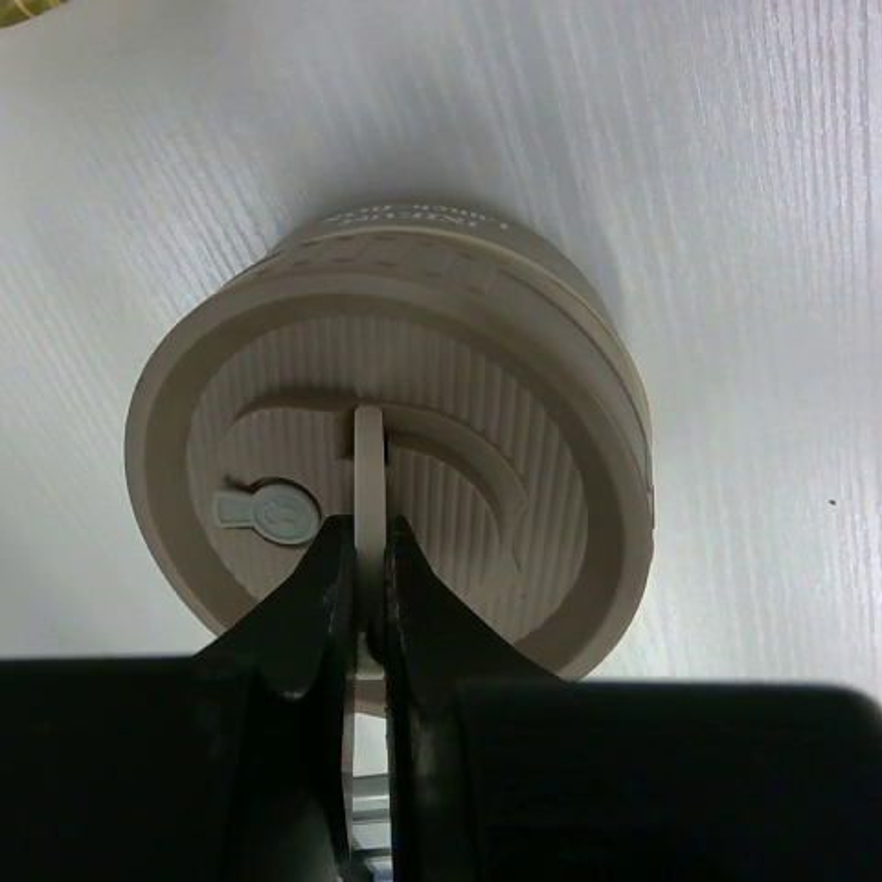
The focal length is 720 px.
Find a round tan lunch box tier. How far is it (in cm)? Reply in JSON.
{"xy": [432, 313], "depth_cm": 12.8}
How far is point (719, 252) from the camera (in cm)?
17.8
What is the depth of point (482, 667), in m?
0.077
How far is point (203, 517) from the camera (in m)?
0.162
